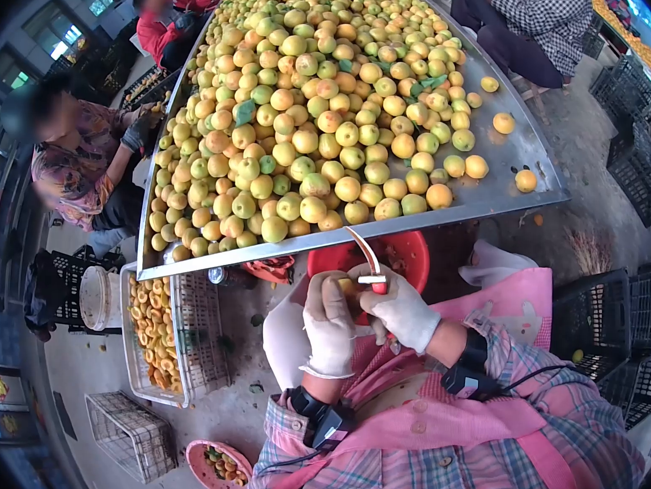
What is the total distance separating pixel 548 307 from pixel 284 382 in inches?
19.25

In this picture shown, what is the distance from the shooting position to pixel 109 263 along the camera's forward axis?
113.7 centimetres

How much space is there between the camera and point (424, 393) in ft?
0.98

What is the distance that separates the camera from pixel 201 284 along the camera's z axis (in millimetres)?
884

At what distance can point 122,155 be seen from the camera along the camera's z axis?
0.61m

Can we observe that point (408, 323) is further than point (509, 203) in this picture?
No

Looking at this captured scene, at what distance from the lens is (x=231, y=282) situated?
2.586ft

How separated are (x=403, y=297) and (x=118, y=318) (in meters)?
1.13

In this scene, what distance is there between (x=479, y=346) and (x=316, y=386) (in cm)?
20.8

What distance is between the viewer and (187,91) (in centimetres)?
74.9

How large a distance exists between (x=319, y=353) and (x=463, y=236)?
2.419 feet

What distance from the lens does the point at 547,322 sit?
0.32m

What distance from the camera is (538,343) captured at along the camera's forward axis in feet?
1.02

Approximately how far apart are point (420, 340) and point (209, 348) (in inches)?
31.74

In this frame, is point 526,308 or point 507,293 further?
point 507,293

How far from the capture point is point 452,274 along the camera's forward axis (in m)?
0.81

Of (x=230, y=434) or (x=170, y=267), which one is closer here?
(x=170, y=267)

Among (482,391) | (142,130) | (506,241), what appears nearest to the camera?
(482,391)

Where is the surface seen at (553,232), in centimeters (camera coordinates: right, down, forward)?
(88.5, -4.8, 71.0)

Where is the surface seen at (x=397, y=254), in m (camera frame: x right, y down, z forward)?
(0.237, 0.032, 0.830)

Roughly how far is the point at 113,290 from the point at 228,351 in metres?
0.57

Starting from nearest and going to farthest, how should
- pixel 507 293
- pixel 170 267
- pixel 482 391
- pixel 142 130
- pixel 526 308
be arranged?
1. pixel 482 391
2. pixel 526 308
3. pixel 507 293
4. pixel 170 267
5. pixel 142 130

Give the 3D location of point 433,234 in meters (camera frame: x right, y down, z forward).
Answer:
(0.373, -0.036, 0.837)
